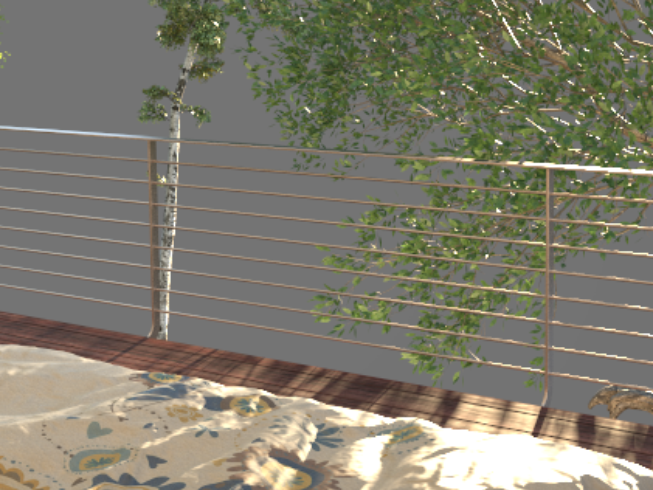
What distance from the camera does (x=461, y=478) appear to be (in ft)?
6.79

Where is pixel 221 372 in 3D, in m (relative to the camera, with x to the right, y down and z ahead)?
(-0.37, 0.44, 4.81)

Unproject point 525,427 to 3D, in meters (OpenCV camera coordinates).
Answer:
(0.60, 0.55, 4.19)

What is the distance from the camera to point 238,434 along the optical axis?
2328 millimetres

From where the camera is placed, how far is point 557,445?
2238 millimetres

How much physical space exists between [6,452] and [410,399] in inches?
93.6

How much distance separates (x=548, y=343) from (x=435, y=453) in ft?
7.47

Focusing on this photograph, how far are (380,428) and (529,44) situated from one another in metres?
9.08

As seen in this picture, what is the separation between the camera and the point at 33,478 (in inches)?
86.6

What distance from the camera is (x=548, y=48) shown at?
11076 mm

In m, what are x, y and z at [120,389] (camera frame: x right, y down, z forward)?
(-0.39, 0.27, 2.60)

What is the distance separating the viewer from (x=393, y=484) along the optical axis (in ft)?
6.94

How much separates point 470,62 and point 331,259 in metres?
2.48

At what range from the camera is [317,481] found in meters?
2.16

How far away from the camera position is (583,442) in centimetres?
406

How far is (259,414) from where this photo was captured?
2.47m
